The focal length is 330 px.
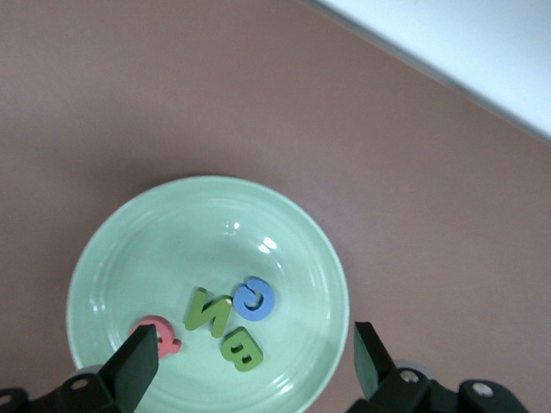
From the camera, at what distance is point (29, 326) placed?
248 mm

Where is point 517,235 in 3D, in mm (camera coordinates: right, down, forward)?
(210, 24, 288)

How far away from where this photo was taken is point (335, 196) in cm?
27.1

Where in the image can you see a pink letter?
[157, 335]

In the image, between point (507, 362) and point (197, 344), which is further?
point (507, 362)

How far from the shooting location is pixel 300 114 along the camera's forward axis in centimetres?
26.7

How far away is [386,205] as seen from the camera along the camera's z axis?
10.87 inches

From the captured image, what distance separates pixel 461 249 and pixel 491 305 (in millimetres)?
56

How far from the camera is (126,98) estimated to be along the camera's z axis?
252 millimetres

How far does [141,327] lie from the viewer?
0.14 m

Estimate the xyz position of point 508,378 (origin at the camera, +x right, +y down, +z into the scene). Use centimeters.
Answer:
(20.3, 15.0, 29.0)

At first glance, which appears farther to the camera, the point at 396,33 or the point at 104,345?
the point at 396,33

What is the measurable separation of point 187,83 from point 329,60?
0.11 meters

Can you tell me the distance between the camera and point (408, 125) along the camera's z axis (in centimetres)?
27.6

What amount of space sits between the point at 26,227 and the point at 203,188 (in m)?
0.14

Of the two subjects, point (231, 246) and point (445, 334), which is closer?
point (231, 246)

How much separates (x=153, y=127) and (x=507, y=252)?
0.31 metres

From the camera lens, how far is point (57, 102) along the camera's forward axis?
247mm
